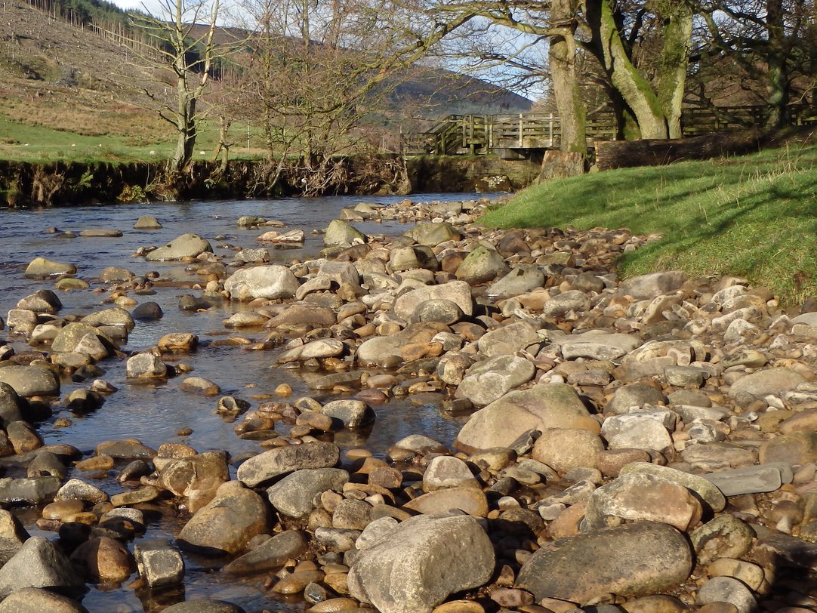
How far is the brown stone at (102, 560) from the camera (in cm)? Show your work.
Endpoints: (71, 560), (133, 560)
Real span ≈ 27.1 cm
Span in the image = 133 - 71 = 62 px
Focal length ≈ 880 px
Distance from the camera = focal length · real span / span in the image = 880 · 27.1 / 62 = 384.6 cm
